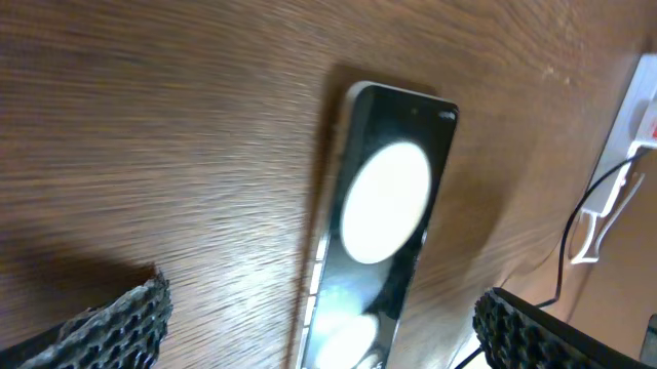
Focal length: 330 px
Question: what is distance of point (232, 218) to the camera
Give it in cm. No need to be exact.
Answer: Measured from the camera, point (232, 218) is 11 centimeters away.

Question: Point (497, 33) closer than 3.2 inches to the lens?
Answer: no

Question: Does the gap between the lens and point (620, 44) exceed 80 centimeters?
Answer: no

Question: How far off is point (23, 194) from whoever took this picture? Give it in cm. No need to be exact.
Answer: In camera coordinates, point (23, 194) has a depth of 7 centimeters.

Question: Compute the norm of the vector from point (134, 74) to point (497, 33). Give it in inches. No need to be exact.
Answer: The real-world distance between point (134, 74) and point (497, 33) is approximately 7 inches.

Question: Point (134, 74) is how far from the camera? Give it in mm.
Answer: In this image, the depth of point (134, 74) is roughly 77 millimeters.

